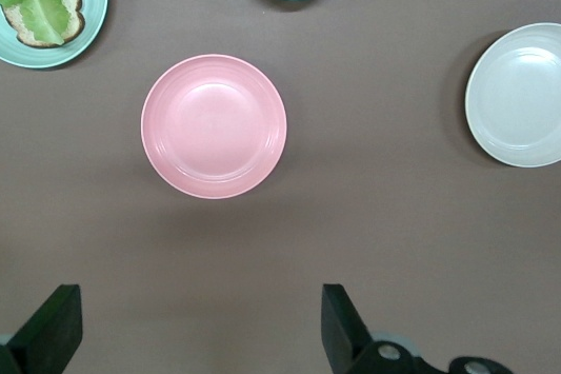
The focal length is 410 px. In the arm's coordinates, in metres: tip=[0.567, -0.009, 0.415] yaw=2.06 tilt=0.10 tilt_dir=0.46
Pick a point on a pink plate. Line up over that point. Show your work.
Pink plate: at (213, 128)
Spot straight below the gripper: (222, 129)
Error right in the image ≈ -0.012 m
Error up in the image ≈ 0.002 m
Image right, in the arm's axes = (cos(yaw), sin(yaw)) = (cos(2.06), sin(2.06)) = (-0.470, 0.883)
Image up, in the arm's axes = (-sin(yaw), cos(yaw)) = (-0.883, -0.470)
Move = error right · image right + error up · image up = -0.012 · (-0.470, 0.883) + 0.002 · (-0.883, -0.470) = (0.004, -0.012) m
Target = tip + move = (0.567, -0.009) + (0.004, -0.012) = (0.571, -0.021) m
Length of the move = √(0.004² + (-0.012)²) = 0.013 m
Lined up before the move (within 0.02 m)? 0.013 < 0.02, so yes
